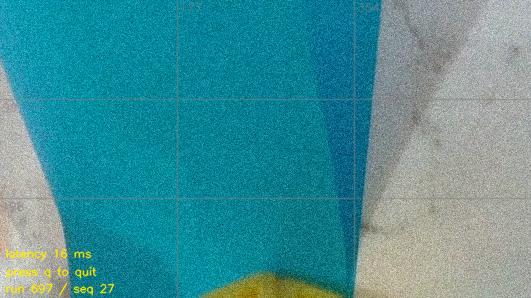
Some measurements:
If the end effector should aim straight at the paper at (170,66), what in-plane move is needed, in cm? 2.4 centimetres to the left and 4.6 centimetres up
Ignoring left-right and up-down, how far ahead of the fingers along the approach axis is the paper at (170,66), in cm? 2.1 centimetres
